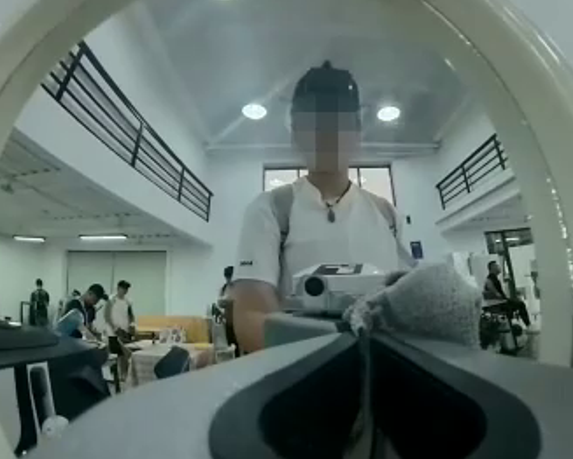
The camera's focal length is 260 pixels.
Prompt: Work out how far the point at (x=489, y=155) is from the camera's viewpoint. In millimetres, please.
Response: Somewhere near 4007 millimetres.

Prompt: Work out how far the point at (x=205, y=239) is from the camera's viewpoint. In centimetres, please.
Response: Somewhere near 606.7 centimetres.

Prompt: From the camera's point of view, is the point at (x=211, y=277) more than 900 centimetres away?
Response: No.

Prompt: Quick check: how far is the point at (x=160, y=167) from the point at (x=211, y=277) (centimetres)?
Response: Estimated: 270.3 centimetres.

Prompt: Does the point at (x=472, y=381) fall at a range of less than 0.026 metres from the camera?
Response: No.

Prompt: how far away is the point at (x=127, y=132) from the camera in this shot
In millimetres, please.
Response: The depth is 3565 millimetres.

